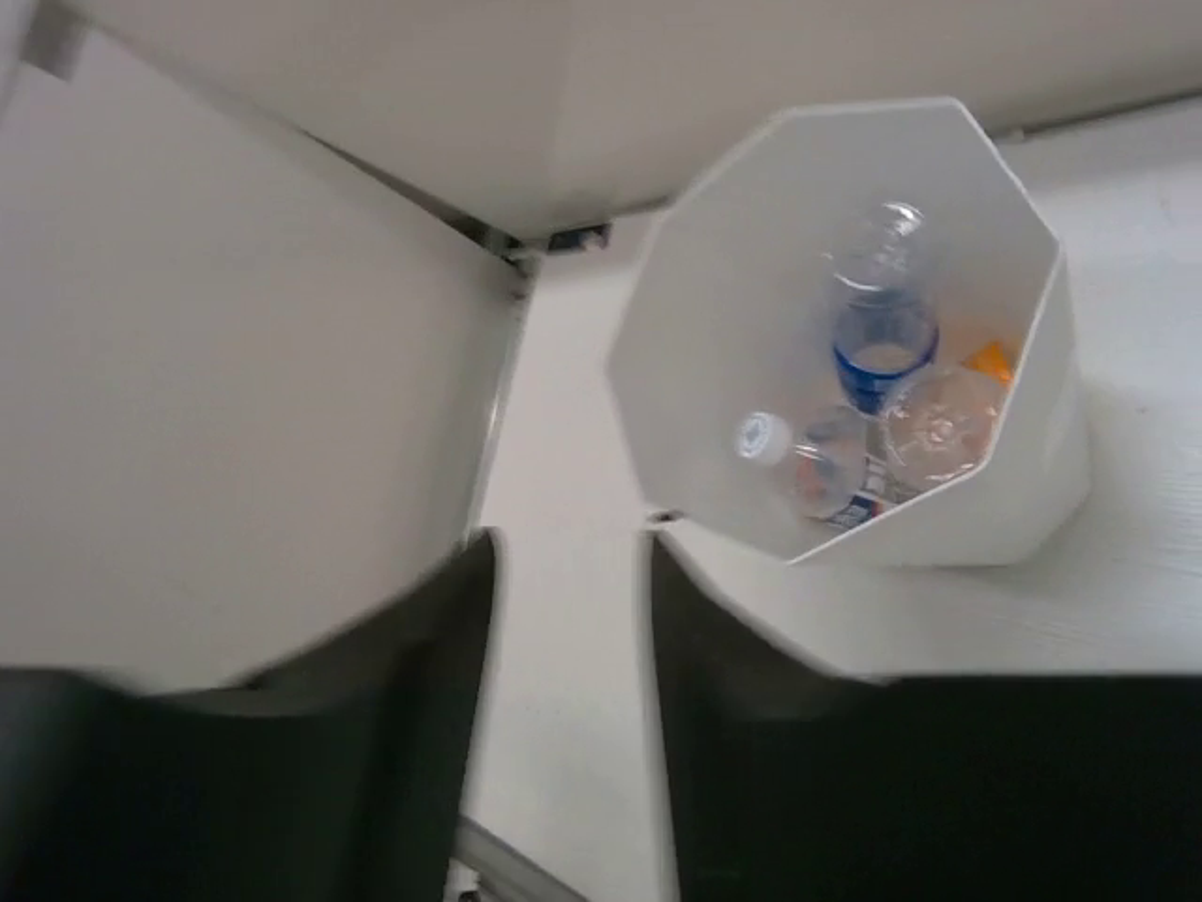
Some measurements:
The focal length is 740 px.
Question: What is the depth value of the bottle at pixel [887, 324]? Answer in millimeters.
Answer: 411 millimetres

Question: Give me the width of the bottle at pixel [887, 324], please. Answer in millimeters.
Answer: 60 millimetres

